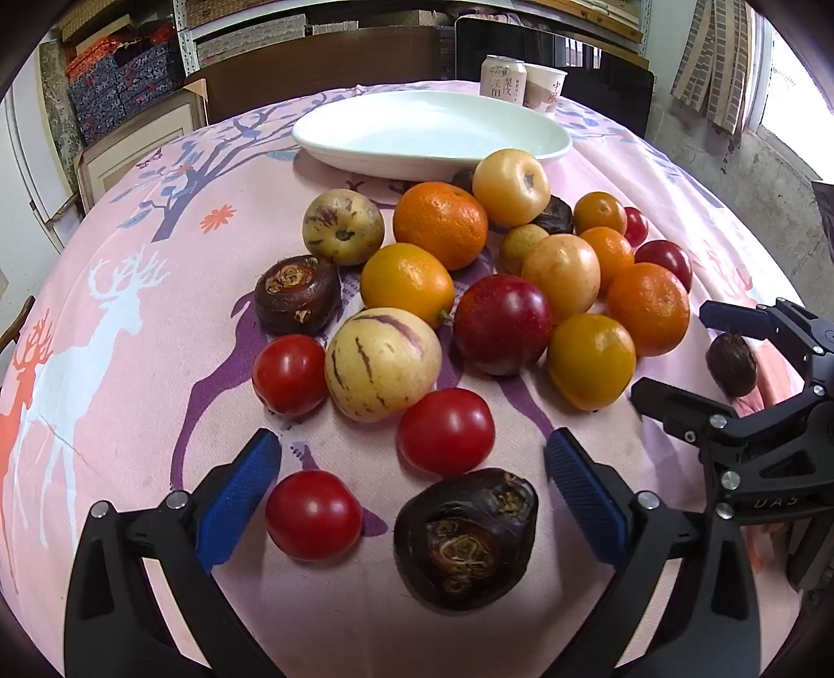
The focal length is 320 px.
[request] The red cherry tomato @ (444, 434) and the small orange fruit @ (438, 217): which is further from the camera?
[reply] the small orange fruit
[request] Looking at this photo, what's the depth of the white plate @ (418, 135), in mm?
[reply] 275 mm
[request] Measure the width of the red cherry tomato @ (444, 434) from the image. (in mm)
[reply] 31 mm
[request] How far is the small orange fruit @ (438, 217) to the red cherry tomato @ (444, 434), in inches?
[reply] 3.7 in
